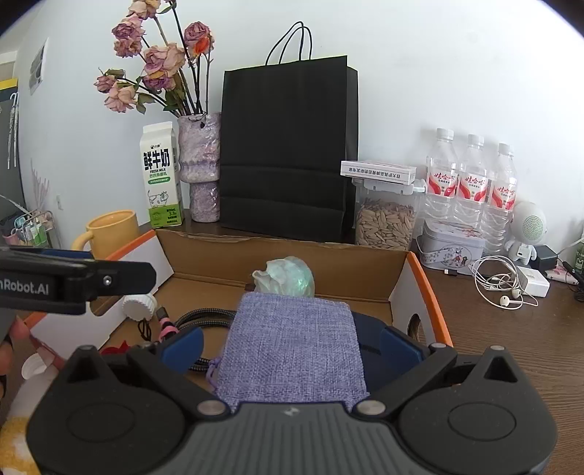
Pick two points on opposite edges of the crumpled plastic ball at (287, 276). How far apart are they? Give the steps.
Actual span ≈ 6.2 cm
Edges: (251, 275), (313, 277)
Span in pixels = √((313 − 251)² + (277 − 275)²) = 62 px
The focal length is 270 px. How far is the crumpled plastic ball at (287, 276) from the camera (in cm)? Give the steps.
Depth = focal length × actual span / span in pixels = 270 × 6.2 / 62 = 27.0 cm
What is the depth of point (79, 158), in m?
0.88
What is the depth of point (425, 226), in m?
0.41
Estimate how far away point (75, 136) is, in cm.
83.9
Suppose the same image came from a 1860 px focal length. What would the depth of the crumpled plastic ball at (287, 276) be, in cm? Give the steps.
Depth = focal length × actual span / span in pixels = 1860 × 6.2 / 62 = 186.0 cm
